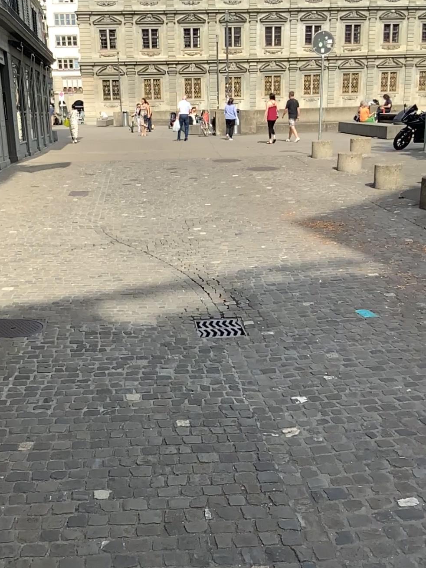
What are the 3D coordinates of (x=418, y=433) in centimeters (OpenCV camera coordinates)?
(107, 78, 361)

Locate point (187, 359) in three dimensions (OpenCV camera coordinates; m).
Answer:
(-0.18, 0.53, 4.82)

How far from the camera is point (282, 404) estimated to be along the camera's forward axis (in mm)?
4057

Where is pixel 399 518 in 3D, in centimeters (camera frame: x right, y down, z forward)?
(77, 97, 286)

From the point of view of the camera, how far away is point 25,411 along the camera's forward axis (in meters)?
3.89

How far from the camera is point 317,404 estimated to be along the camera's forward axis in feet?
13.3

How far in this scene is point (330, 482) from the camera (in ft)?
10.4

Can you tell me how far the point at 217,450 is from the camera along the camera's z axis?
349cm

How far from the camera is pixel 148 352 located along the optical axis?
494cm

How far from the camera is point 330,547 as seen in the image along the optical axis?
2.68 m

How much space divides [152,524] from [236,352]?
7.34ft

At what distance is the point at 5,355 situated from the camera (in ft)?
15.7

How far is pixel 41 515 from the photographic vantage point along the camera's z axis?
286 cm
